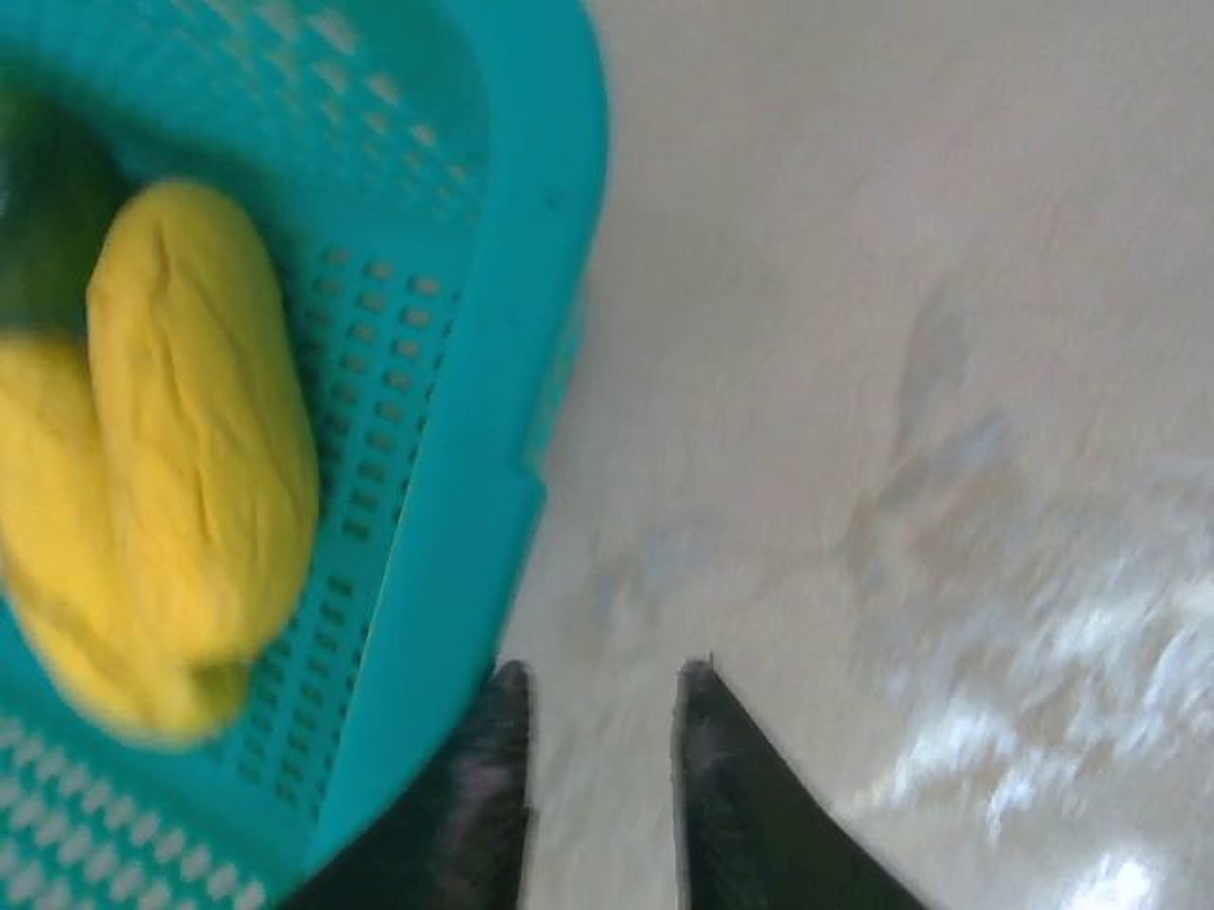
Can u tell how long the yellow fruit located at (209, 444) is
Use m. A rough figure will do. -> I make the yellow fruit located at (209, 444) about 0.12 m.
